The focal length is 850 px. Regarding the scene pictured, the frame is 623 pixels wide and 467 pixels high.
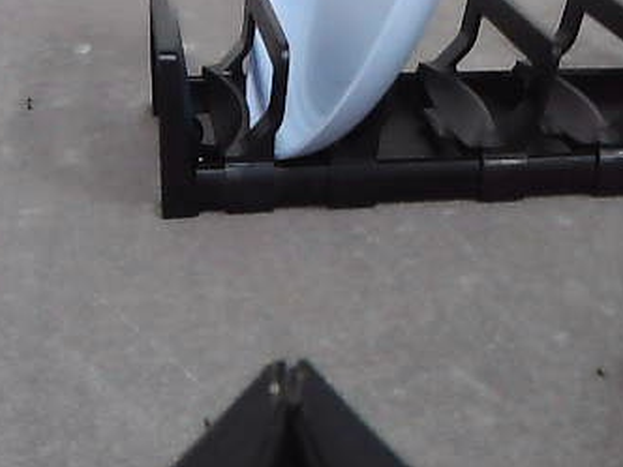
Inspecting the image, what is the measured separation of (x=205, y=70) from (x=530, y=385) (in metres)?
0.247

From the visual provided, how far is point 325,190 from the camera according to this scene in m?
0.394

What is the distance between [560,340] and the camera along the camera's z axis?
33.3cm

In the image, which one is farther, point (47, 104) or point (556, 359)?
point (47, 104)

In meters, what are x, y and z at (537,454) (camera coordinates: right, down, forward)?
(0.074, 0.073, 0.284)

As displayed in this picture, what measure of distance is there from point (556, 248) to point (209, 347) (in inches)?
6.61

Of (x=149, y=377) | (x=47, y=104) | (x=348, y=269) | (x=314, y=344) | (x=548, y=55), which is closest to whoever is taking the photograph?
(x=149, y=377)

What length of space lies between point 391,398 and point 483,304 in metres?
0.070

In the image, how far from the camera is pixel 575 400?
0.307 m

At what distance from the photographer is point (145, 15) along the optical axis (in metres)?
0.584

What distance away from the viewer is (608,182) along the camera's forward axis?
1.389ft

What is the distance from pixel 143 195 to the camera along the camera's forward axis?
39.4cm

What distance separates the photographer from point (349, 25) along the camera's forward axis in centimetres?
41.2

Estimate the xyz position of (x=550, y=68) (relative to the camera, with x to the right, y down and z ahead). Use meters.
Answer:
(0.109, -0.075, 0.390)

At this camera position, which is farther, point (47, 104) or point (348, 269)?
point (47, 104)

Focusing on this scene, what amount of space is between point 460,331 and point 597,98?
0.235m

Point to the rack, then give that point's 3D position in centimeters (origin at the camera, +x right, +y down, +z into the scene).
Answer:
(500, 150), at (9.1, -4.0, 41.5)

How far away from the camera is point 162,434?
10.91 inches
